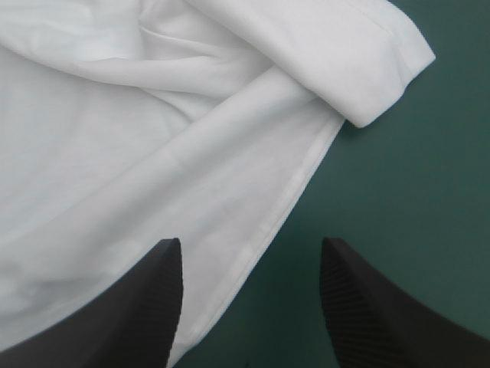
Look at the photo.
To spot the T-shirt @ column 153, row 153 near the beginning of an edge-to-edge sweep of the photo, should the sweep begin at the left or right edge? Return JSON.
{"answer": "left"}

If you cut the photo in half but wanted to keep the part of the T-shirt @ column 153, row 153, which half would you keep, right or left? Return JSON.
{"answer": "left"}

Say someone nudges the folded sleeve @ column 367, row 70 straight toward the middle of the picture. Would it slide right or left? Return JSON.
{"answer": "left"}

